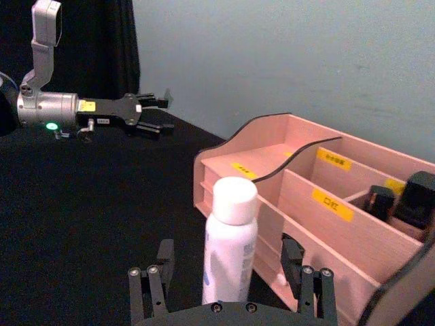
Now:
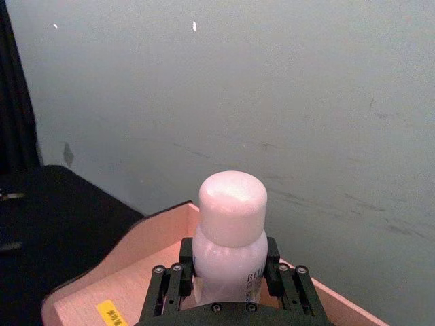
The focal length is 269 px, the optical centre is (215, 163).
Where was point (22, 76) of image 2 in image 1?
[134, 33]
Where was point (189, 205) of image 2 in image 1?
[289, 115]
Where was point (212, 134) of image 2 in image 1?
[310, 64]
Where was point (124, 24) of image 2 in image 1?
out of view
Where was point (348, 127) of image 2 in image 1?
out of view
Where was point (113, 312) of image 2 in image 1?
[242, 167]
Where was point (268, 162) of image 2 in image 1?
[360, 83]
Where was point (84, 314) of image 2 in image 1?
[224, 166]
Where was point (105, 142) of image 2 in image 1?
[205, 83]
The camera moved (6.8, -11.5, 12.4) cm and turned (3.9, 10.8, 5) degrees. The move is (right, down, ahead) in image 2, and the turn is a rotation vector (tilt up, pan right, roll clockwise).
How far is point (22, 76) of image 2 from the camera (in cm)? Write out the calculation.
Same point in image 1: (134, 33)
Lens distortion: small
With the camera's turn undone = (134, 33) rotated by (-3.9, -10.8, -5) degrees = (67, 55)
Disparity in x = 67 - 22 = 45 px
Pixels from centre = 67 - 215 = -148 px
Depth = (focal length * move right - pixels from centre * move ahead) / disparity = (269 * 6.8 - (-148) * 12.4) / 45 = (1829.2 - (-1835.2)) / 45 = 3664.4 / 45 = 81.4 cm
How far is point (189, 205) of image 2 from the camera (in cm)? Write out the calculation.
Same point in image 1: (289, 115)
Lens distortion: small
With the camera's turn undone = (289, 115) rotated by (-3.9, -10.8, -5) degrees = (233, 131)
Disparity in y = 131 - 205 = -74 px
Pixels from centre = 131 - 163 = -32 px
Depth = (focal length * move down - pixels from centre * move ahead) / disparity = (269 * (-11.5) - (-32) * 12.4) / (-74) = (-3093.5 - (-396.8)) / (-74) = -2696.7 / (-74) = 36.4 cm
